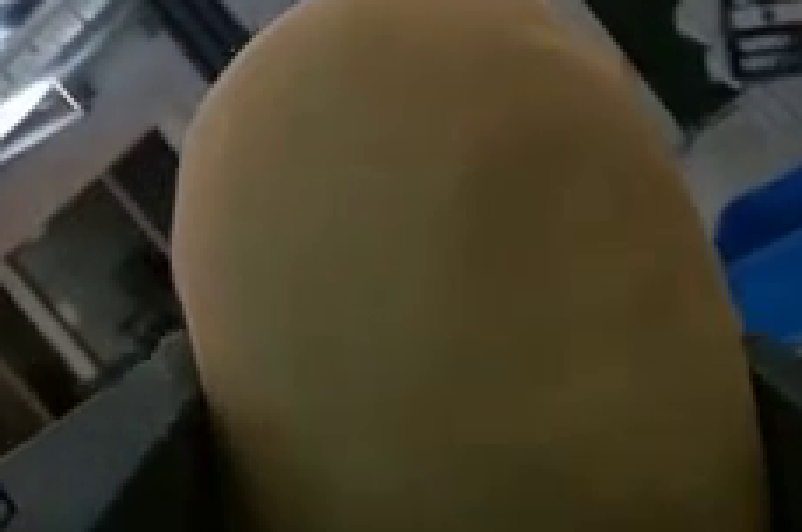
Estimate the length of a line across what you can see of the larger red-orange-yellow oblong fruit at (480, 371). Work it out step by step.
Physical span ≈ 4.3 cm
Opposite edges: (213, 416), (738, 328)
Apparent span = √((738 − 213)² + (416 − 328)²) = 532 px
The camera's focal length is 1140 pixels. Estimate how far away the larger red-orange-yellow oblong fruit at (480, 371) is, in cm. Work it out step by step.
Distance from the camera = focal length × physical span / apparent span = 1140 × 4.3 / 532 = 9.2 cm
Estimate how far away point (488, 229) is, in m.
0.09
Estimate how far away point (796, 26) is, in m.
0.52
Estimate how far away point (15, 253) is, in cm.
517.3
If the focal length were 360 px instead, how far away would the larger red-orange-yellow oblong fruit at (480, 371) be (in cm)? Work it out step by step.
Distance from the camera = focal length × physical span / apparent span = 360 × 4.3 / 532 = 2.9 cm
